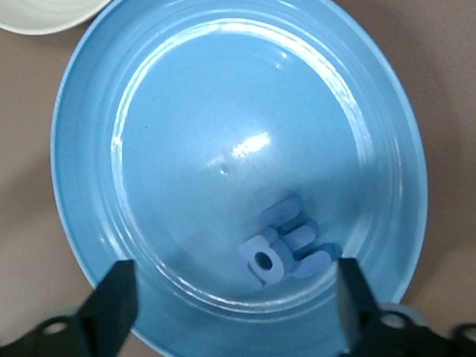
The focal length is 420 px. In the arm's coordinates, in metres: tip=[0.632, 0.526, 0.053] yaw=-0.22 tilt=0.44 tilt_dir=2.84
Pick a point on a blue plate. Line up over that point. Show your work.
Blue plate: pixel (224, 92)
Where the gripper would land: (272, 240)
Gap right in the picture ≈ -0.032 m
Gap up in the picture ≈ 0.069 m
Picture right, in the arm's axes = (cos(yaw), sin(yaw)) = (cos(-0.22), sin(-0.22)) = (0.976, -0.218)
Picture up, in the arm's axes = (-sin(yaw), cos(yaw)) = (0.218, 0.976)
Move = gap right · picture right + gap up · picture up = -0.032 · (0.976, -0.218) + 0.069 · (0.218, 0.976) = (-0.016, 0.074) m
Target = tip + move = (0.632, 0.526) + (-0.016, 0.074) = (0.616, 0.600) m
Distance to move = √((-0.016)² + 0.074²) = 0.076 m
Lined up before moving (within 0.02 m)? 0.076 ≥ 0.02, so no
